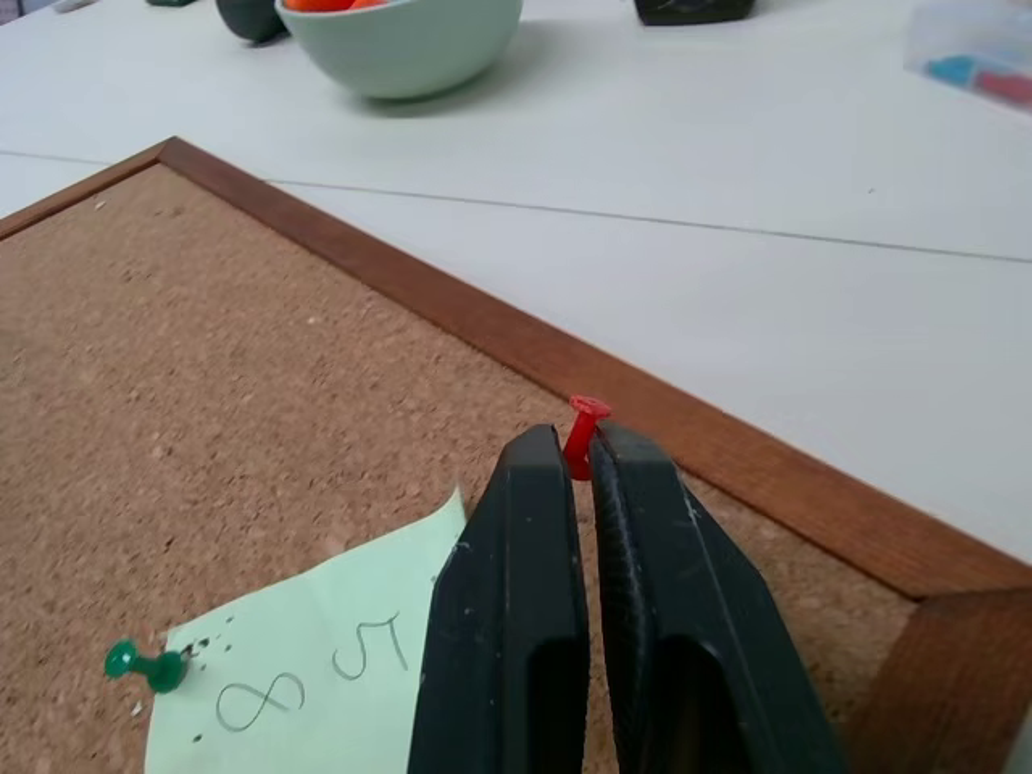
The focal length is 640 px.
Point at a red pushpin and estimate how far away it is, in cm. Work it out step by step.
Position in the image: (581, 434)
Opposite edges: (580, 479), (590, 399)
Apparent span = √((590 − 580)² + (479 − 399)²) = 81 px
Actual span ≈ 1.4 cm
Distance from the camera = focal length × actual span / apparent span = 640 × 1.4 / 81 = 11.1 cm
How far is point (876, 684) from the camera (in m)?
0.100
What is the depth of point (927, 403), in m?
0.149
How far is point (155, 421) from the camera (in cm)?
17.6
